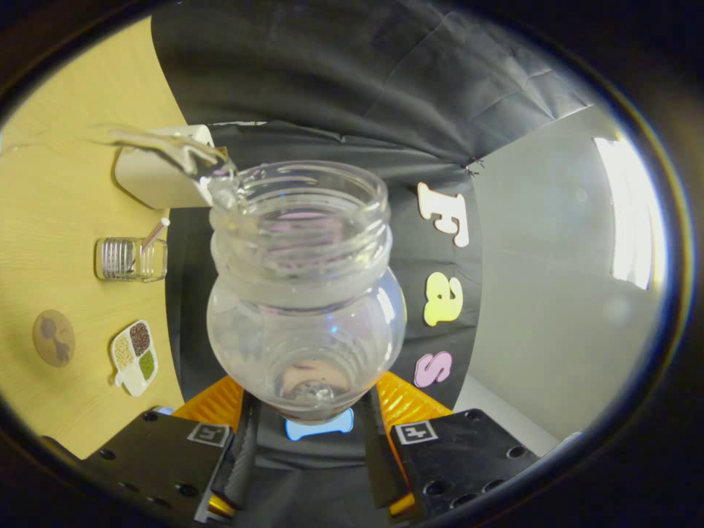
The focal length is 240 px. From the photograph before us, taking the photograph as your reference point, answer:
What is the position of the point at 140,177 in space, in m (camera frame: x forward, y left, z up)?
(0.257, 0.340, 0.176)

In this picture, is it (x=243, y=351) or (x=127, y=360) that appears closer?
(x=243, y=351)

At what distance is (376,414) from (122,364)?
0.44 m

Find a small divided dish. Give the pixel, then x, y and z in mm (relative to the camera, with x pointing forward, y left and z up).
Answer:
[135, 356], at (275, 393, -198)

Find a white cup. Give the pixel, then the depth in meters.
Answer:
(155, 180), 0.282 meters

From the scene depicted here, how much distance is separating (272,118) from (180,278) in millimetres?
757

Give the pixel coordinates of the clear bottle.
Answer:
(303, 293)

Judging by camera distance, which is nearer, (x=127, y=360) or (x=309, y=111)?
(x=127, y=360)

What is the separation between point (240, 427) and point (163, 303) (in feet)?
1.94

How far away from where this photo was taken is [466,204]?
1.18 meters

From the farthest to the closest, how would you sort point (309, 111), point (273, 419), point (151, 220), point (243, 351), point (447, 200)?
1. point (447, 200)
2. point (309, 111)
3. point (273, 419)
4. point (151, 220)
5. point (243, 351)

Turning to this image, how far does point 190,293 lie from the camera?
620 millimetres

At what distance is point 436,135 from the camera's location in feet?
3.14

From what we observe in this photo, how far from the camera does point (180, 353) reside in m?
0.57

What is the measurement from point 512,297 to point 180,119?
77.30 inches

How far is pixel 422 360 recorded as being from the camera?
0.89m

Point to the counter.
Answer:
[53, 220]

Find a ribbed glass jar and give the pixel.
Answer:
[130, 258]

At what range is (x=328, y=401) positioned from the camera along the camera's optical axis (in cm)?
7.5

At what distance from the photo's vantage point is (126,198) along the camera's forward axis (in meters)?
0.28

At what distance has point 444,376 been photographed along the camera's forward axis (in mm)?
935

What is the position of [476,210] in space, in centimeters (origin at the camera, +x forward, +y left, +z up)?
(120.7, -71.4, 34.9)

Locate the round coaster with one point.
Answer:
(53, 337)
